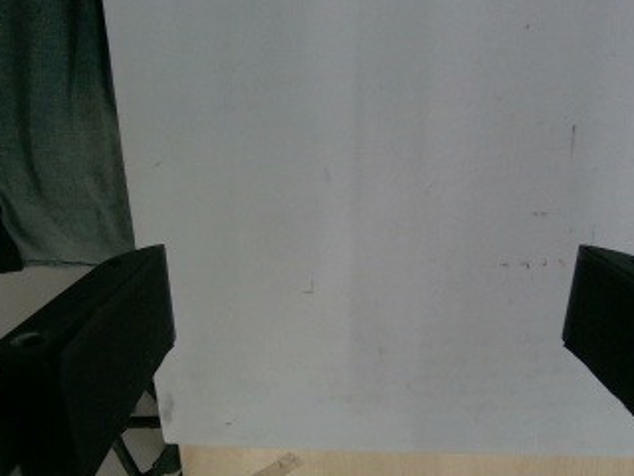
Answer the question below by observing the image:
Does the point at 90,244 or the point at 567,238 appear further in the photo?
the point at 90,244

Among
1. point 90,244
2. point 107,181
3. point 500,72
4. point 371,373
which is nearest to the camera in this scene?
point 500,72

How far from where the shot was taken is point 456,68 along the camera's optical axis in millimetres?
210

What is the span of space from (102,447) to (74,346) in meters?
0.019

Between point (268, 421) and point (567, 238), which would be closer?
point (567, 238)

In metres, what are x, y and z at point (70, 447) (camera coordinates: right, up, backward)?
(-0.036, -0.030, -0.063)

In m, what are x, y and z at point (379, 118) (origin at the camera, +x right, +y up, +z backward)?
(0.032, 0.061, -0.219)

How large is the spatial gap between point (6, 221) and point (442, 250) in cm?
33.5

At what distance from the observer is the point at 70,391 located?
62 mm

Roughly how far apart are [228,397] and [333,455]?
0.246 ft

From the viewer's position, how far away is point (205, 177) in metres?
0.236

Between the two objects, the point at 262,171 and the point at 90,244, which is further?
the point at 90,244

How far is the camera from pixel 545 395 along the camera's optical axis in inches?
9.43

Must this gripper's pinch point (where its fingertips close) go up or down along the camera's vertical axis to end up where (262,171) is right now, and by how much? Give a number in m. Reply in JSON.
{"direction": "up", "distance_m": 0.042}

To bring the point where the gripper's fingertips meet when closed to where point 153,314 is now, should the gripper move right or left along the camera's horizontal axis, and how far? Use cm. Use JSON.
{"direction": "left", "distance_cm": 4.5}

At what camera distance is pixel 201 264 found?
0.246 m

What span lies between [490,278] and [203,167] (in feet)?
0.545

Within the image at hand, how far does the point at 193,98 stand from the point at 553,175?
19.0cm

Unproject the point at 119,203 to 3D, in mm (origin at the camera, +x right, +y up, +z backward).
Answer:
(-158, 28, -349)

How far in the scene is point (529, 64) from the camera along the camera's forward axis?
206mm

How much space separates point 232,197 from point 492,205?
138 mm

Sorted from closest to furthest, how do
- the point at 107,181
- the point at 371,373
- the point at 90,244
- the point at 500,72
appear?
the point at 500,72 < the point at 371,373 < the point at 107,181 < the point at 90,244

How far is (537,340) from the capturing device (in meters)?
0.233

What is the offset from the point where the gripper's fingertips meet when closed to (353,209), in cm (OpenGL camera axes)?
(0.8, 2.2, -11.8)

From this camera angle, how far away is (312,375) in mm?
253

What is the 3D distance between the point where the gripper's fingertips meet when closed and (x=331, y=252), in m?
0.124

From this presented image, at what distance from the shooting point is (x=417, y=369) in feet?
0.803
